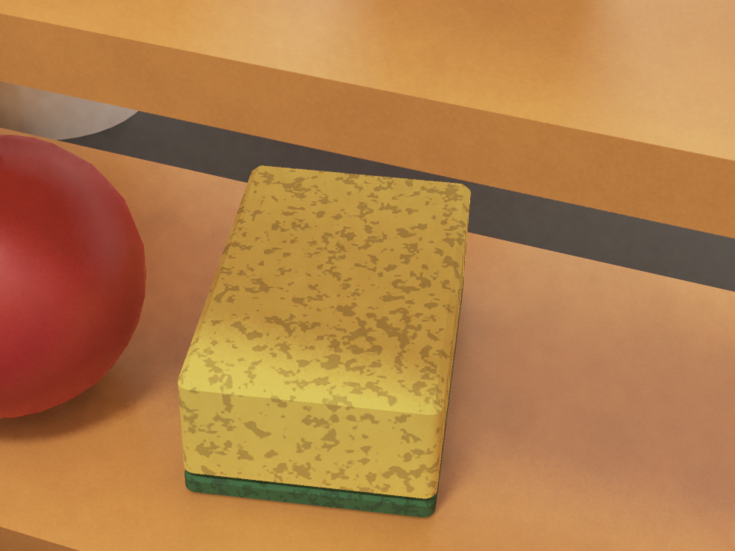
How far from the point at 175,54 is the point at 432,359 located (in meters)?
0.129

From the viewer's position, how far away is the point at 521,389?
0.417 m

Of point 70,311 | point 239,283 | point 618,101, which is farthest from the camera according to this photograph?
point 239,283

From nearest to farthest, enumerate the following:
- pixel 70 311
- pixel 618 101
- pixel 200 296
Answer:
pixel 618 101
pixel 70 311
pixel 200 296

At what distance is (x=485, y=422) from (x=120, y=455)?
3.98 inches

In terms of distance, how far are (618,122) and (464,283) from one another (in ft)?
0.692

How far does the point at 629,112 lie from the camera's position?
0.251 meters

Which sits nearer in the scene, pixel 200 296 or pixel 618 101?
pixel 618 101

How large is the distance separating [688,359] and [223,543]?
0.499 feet

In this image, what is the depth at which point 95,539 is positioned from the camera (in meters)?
0.368

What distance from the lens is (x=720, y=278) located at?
0.487 m

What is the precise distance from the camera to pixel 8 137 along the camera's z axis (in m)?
0.389

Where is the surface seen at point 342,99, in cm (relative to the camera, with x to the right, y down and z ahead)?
(-0.4, -3.1, 25.9)

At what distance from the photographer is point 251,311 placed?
1.248 ft

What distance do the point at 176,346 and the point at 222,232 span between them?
2.33 inches

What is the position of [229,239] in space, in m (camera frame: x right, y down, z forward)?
(-0.039, -0.010, 0.408)

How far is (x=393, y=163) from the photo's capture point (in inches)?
10.36

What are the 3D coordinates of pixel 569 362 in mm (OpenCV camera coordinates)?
(60, 26, 427)

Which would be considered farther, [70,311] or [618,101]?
[70,311]

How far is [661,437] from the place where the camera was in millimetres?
403

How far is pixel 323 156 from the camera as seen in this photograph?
542 millimetres

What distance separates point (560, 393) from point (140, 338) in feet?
0.410
